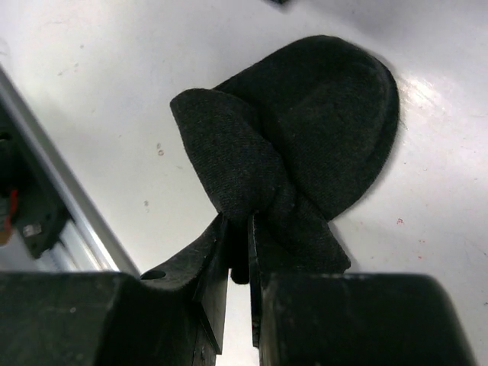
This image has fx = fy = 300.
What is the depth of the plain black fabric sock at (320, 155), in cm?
13.2
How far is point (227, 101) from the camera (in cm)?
14.5
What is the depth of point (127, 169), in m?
0.220
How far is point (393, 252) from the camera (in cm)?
13.6
